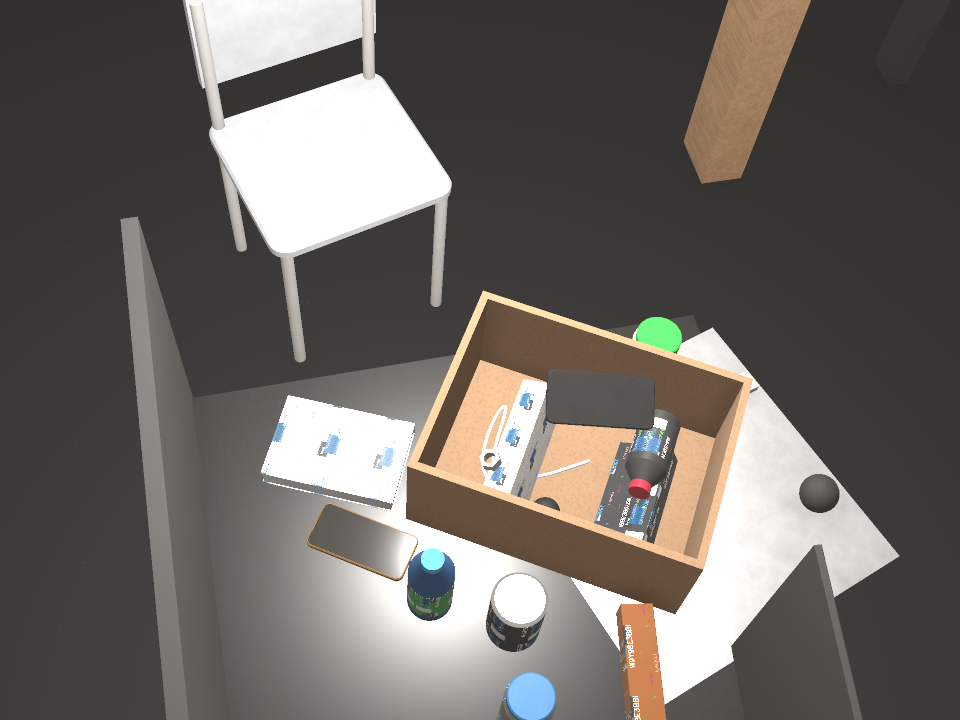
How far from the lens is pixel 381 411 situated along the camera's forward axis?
5.614 feet

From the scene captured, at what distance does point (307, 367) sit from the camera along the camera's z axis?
110.74 inches

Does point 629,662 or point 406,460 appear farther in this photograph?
point 406,460

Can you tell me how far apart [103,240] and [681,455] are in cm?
186.9

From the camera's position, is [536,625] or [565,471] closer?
[536,625]

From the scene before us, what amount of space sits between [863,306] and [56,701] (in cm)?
218.7

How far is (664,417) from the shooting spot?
5.256 feet

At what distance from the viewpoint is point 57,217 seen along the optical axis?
300.3 centimetres

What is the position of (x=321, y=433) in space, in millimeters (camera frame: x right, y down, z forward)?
(-231, 107, 1653)

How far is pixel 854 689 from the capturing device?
3.544ft

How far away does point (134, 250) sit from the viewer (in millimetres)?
1326

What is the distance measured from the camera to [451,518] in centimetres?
156.5

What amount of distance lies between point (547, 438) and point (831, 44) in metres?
2.395

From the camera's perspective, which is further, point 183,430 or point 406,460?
point 406,460

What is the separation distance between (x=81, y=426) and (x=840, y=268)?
6.582 feet

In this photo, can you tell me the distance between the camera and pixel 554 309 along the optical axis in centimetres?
295.2

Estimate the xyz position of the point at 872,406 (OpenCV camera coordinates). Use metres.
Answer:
(0.990, 0.117, 2.860)
